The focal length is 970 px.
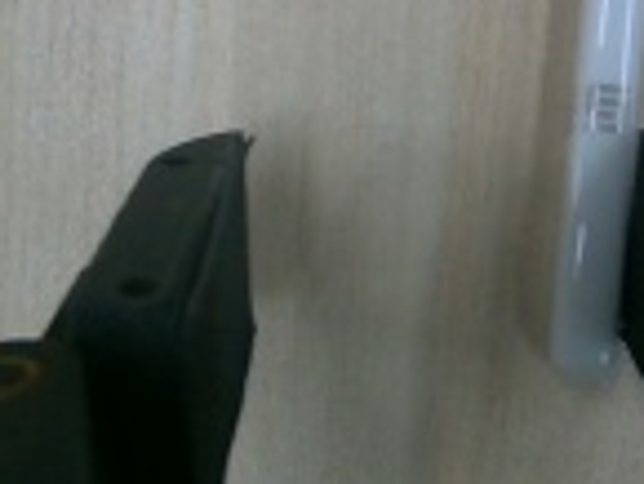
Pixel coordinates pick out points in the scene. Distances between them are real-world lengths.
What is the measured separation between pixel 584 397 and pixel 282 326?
1.44 inches

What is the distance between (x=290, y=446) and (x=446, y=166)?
0.125 ft

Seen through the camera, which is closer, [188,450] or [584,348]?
[188,450]

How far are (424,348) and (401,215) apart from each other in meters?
0.02

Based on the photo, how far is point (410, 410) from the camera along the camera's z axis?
0.12m

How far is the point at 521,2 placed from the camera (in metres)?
0.11

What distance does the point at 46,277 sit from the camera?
0.12 meters

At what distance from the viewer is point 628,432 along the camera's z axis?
11.4 cm

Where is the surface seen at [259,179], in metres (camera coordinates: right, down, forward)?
(-0.007, -0.008, 0.114)

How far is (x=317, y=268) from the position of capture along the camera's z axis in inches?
4.53

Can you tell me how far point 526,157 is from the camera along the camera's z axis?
111 millimetres

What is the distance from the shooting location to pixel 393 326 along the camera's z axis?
0.378 ft

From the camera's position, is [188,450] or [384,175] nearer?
[188,450]

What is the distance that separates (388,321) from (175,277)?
1.84 inches

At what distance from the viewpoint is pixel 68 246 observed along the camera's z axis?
0.12 meters

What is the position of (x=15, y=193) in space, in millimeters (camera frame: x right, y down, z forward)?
(-37, -6, 117)

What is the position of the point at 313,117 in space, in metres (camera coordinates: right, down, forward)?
(-0.001, -0.015, 0.113)

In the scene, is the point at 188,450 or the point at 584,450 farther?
the point at 584,450

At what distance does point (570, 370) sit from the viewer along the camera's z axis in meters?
0.11
